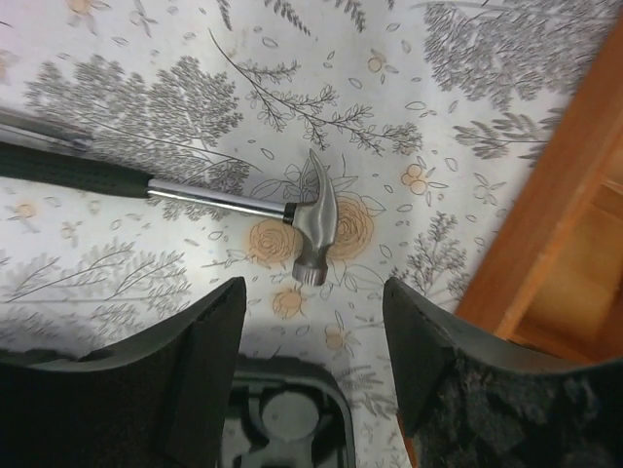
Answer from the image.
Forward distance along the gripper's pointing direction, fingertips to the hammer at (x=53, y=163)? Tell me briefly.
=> Looks like 8.1 centimetres.
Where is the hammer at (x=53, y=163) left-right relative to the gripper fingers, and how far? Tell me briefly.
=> Roughly 14.2 centimetres left.
